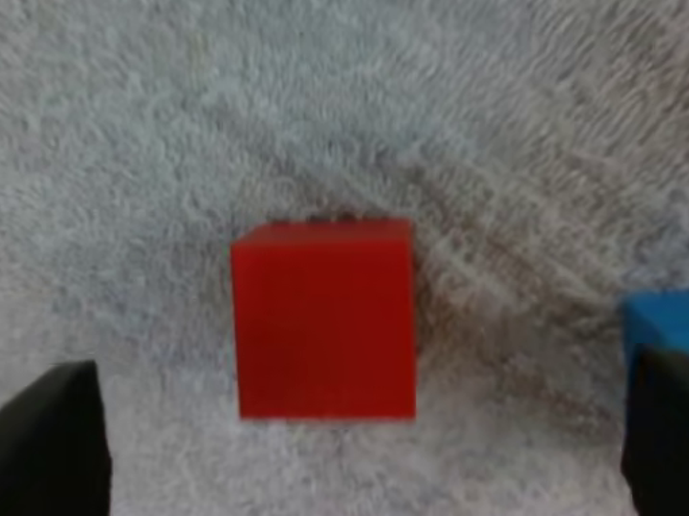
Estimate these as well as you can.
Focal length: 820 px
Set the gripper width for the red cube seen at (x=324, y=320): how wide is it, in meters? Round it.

0.04 meters wide.

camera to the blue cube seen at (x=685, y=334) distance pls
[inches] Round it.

Its depth is about 7 inches.

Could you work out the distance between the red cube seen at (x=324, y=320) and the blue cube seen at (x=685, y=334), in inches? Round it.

Somewhere around 3 inches.

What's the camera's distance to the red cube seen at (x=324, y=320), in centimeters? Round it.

It's roughly 17 centimeters from the lens.

